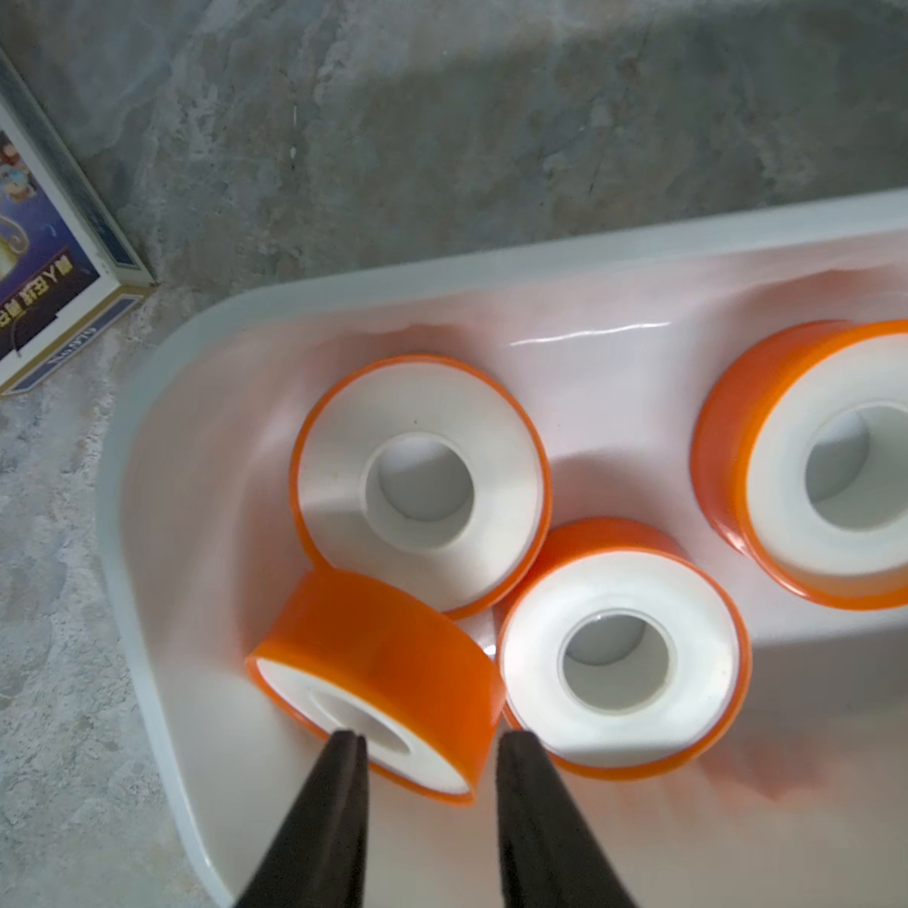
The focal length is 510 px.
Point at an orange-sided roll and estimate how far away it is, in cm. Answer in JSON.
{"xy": [866, 440], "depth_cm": 15.1}
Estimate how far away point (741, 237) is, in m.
0.090
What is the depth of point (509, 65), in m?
0.143
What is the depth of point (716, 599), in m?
0.146
